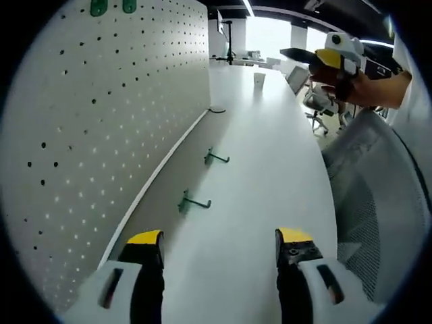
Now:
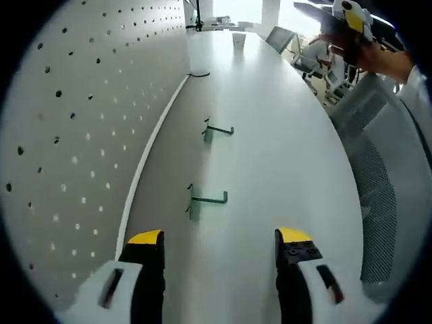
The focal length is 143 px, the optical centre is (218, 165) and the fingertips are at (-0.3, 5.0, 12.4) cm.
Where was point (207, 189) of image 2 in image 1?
[198, 196]
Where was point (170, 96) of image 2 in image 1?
[187, 126]
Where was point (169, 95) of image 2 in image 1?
[187, 126]
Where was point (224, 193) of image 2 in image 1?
[208, 201]
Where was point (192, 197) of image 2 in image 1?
[185, 198]
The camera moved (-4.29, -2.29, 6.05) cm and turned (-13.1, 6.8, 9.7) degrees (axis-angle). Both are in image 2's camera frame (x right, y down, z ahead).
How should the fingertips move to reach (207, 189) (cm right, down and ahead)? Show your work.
In image 1: (198, 196)
Lens distortion: small
Corrected for the turn = (198, 196) rotated by (13.1, -6.8, -9.7) degrees = (184, 168)
Shift in x = 184 − 207 = -23 px
Pixels from centre = 184 − 218 = -34 px
Depth = (focal length × move right − pixels from centre × move ahead) ÷ shift = (143 × (-4.29) − (-34) × 6.05) ÷ (-23) = (-613.47 − (-205.7)) ÷ (-23) = -407.77 ÷ (-23) = 17.7 cm
Right of the camera = (x − centre x) × depth ÷ focal length = (207 − 218) × 17.7 ÷ 143 = -1.4 cm
Down from the camera = (y − centre y) × depth ÷ focal length = (189 − 165) × 17.7 ÷ 143 = 3.0 cm
From the fingertips = (right, down, depth) − fingertips = (-1.4, 3.0, 17.7) − (-0.3, 5.0, 12.4) = (-1.1, -2.0, 5.3) cm
Would the fingertips close on that exact spot? no
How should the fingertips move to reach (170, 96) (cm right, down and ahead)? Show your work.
In image 1: (187, 126)
Lens distortion: too large to triangulate
Estimated depth ≈ 25.3 cm
Right of the camera ≈ -9.7 cm
Down from the camera ≈ -13.9 cm
From the fingertips = (right, down, depth) − fingertips = (-9.7, -13.9, 25.3) − (-0.3, 5.0, 12.4) = (-9.4, -18.9, 12.9) cm
Would the fingertips close on that exact spot? no
